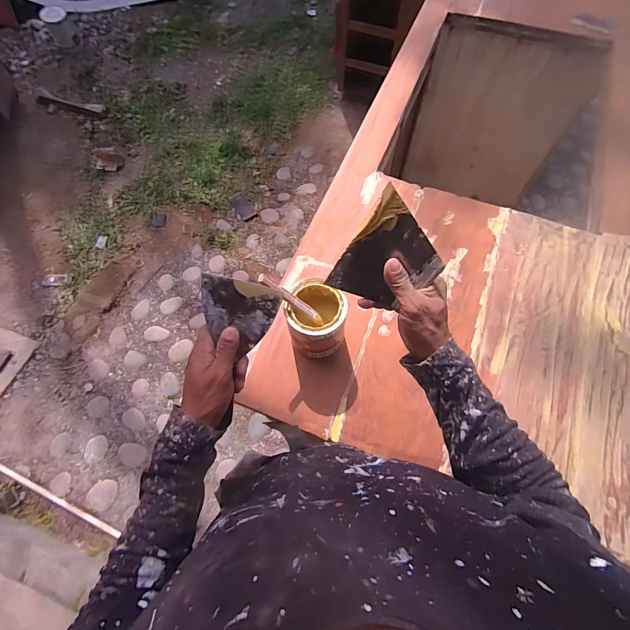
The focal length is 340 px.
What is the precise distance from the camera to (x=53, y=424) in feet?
5.190

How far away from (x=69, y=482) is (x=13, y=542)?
0.263 metres

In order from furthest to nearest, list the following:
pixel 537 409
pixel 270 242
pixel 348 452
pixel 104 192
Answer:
pixel 104 192 > pixel 270 242 > pixel 537 409 > pixel 348 452

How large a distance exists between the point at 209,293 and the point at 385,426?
0.408 metres

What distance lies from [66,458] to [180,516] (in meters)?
1.559

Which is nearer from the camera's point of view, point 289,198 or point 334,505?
point 334,505

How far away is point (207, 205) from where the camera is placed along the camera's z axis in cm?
215.8

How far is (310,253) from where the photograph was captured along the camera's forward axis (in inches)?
31.26

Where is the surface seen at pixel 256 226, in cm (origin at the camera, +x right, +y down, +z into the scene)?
(-36.2, -54.6, 208.2)

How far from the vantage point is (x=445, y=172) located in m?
1.787

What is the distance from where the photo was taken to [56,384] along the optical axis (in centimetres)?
165.4

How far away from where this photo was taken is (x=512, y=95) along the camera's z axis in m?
1.488

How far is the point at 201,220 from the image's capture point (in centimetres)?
211.1

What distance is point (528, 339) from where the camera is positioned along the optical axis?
69.0cm

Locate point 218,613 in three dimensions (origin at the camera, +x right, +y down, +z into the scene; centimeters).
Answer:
(-5.8, 17.8, 20.1)

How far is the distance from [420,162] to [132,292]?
1.711 m

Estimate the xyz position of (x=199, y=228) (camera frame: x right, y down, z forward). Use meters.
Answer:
(-0.710, -0.530, 2.079)

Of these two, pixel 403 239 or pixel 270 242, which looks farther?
pixel 270 242

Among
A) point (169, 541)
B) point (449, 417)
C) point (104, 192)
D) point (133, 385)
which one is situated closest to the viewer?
point (169, 541)

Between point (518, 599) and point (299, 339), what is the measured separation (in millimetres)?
471

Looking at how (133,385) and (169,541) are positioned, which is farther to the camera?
(133,385)

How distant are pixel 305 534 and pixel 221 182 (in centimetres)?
231.7

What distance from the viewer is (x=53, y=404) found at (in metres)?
1.616
